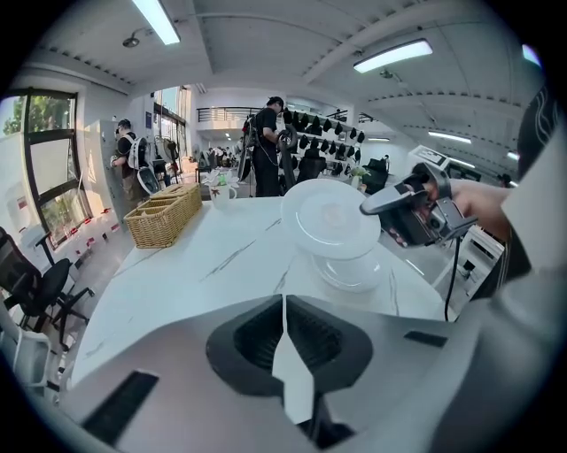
Prompt: What's farther from the viewpoint: pixel [189, 295] or pixel [175, 315]?
Response: pixel [189, 295]

Prompt: From the camera, how far is the white plate at [330, 217]?
Response: 20.6 centimetres

Prompt: For this image, determine the depth of pixel [322, 298].
Response: 20.5 centimetres

Prompt: Can you tell how far the wicker basket is from the camera?
Response: 25.4 centimetres

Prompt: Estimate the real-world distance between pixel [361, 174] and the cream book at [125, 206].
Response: not found

